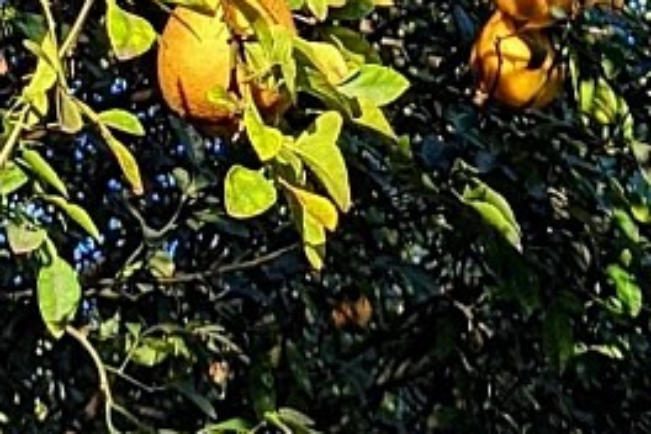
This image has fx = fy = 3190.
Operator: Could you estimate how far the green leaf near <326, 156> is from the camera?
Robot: About 1.472 m
